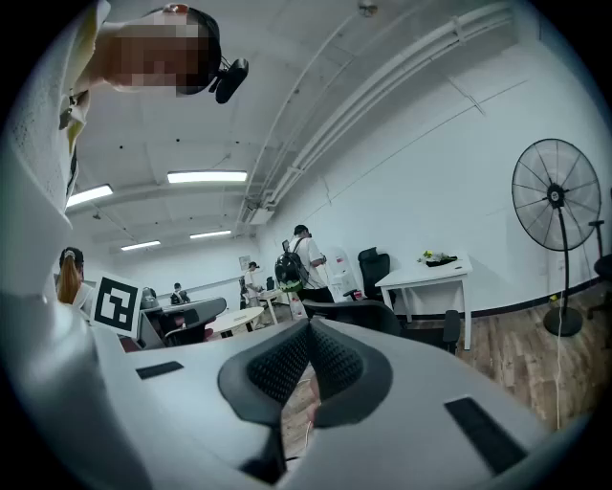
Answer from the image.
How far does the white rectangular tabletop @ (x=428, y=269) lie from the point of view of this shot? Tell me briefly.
Roughly 1.37 meters.
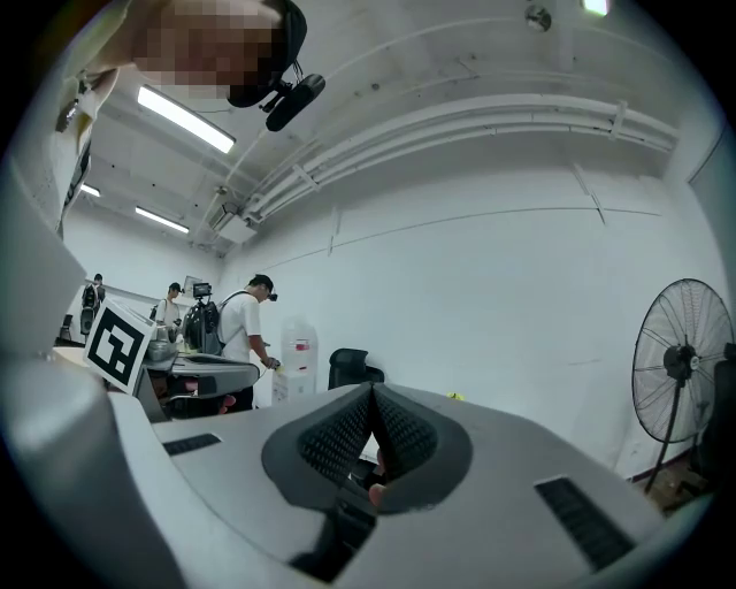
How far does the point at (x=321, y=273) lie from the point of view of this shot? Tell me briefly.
Roughly 2.08 meters.
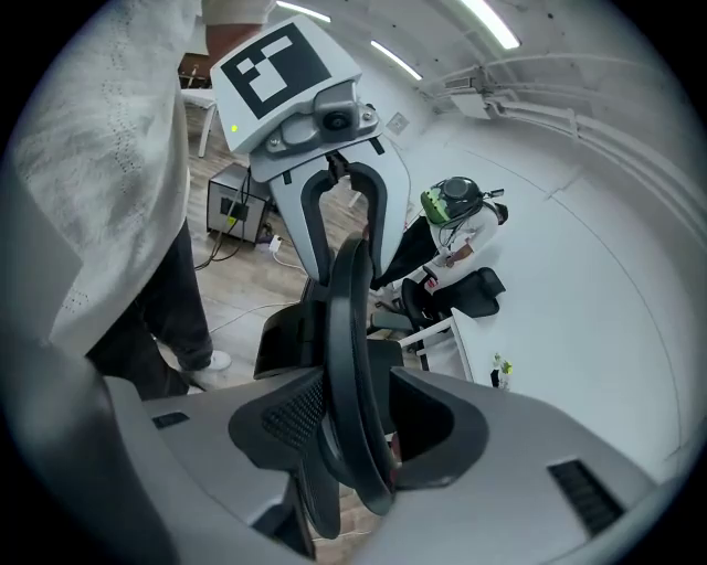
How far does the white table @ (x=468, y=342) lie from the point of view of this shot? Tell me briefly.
Roughly 1.12 meters.
